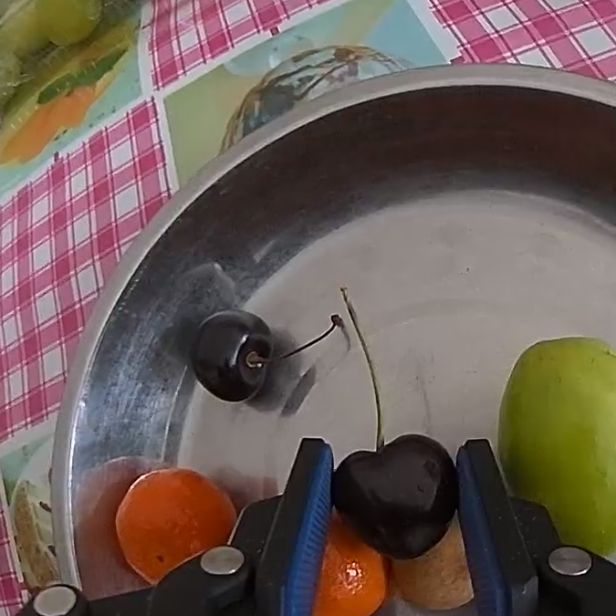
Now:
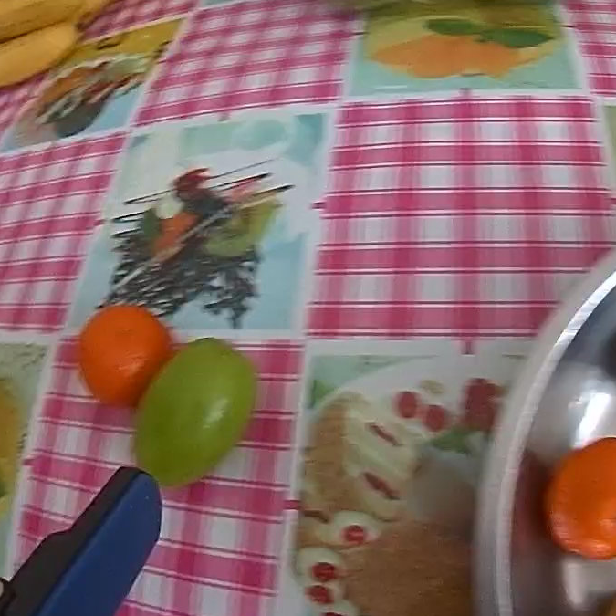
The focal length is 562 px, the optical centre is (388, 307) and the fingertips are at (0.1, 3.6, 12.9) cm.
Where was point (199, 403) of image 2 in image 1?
out of view
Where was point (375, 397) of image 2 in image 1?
[37, 479]
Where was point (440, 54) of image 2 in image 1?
[41, 127]
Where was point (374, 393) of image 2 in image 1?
[36, 476]
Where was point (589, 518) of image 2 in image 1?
[143, 561]
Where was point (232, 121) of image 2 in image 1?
out of view
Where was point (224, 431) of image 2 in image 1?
out of view
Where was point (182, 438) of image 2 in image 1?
out of view
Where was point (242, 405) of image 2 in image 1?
out of view
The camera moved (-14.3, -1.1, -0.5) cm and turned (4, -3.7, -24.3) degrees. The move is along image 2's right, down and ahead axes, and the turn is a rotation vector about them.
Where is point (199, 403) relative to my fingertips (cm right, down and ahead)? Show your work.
In image 1: out of view, so can't triangulate
Depth ≈ 17.2 cm
Right of the camera ≈ -6.1 cm
Down from the camera ≈ 3.1 cm
Offset = (right, down, depth) - fingertips = (-6.1, 3.1, 17.2) - (0.1, 3.6, 12.9) = (-6.2, -0.5, 4.3) cm
Is that point where the fingertips would close? no
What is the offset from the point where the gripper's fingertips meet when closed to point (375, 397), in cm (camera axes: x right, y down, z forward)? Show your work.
In image 1: (37, 479)
Lens distortion: too large to triangulate
Depth ≈ 19.7 cm
Right of the camera = (x - centre x) * depth / focal length = (375 - 388) * 19.7 / 562 = -0.5 cm
Down from the camera = (y - centre y) * depth / focal length = (397 - 307) * 19.7 / 562 = 3.2 cm
Offset = (right, down, depth) - fingertips = (-0.5, 3.2, 19.7) - (0.1, 3.6, 12.9) = (-0.6, -0.4, 6.8) cm
Is that point where the fingertips would close? no
